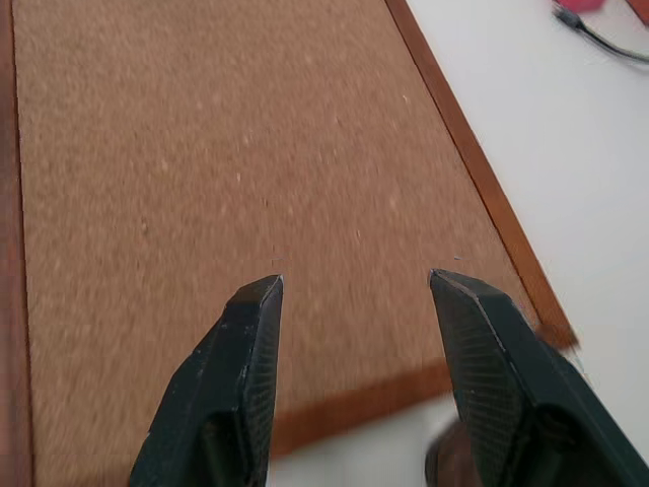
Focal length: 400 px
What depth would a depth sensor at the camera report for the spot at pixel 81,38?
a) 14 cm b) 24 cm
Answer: b
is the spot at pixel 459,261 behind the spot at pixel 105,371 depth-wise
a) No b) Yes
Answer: b
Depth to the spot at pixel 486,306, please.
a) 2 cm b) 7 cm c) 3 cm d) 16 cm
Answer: b
